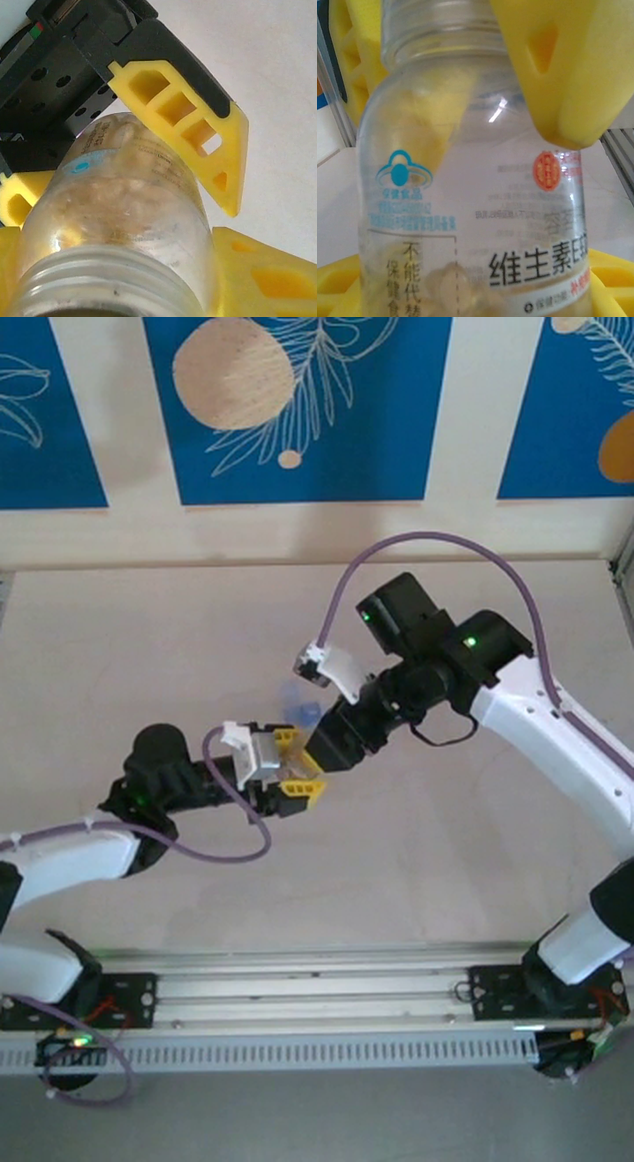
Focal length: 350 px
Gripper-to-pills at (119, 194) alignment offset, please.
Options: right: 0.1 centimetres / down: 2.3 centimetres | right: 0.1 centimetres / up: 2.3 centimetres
right: 0.1 centimetres / up: 2.3 centimetres
